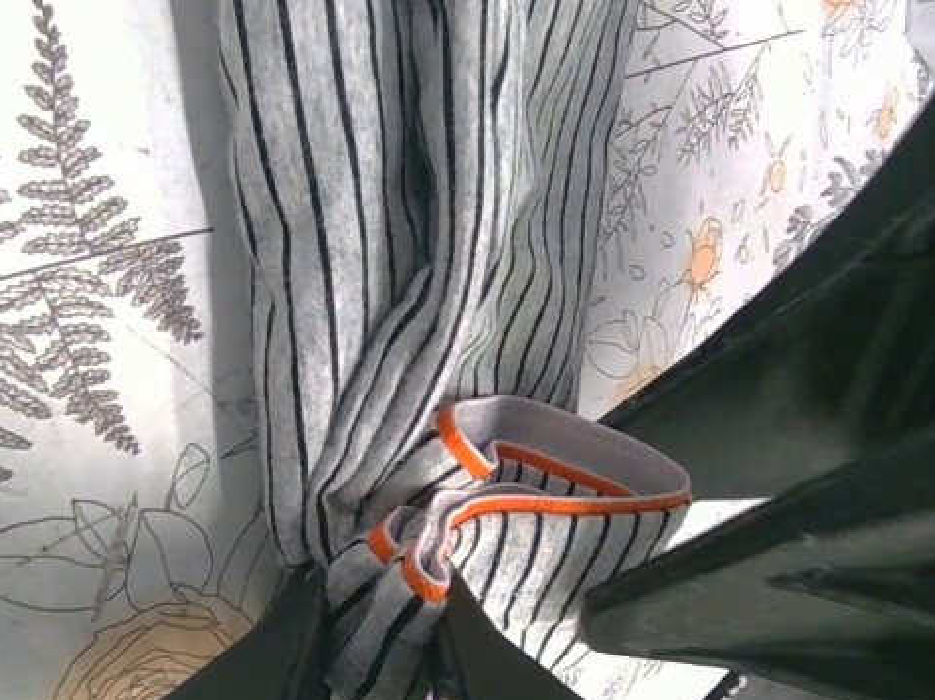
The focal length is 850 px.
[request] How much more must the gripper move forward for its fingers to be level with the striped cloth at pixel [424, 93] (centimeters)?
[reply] 3.7 cm
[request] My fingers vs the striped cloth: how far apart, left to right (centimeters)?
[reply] Right 0.6 cm
